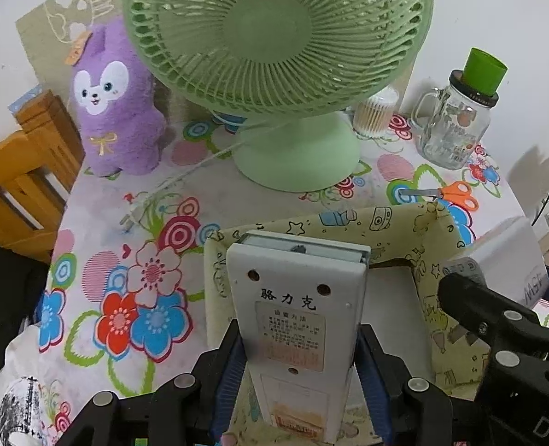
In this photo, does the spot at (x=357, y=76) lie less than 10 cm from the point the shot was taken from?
no

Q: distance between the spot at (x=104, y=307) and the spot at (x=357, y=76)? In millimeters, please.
328 mm

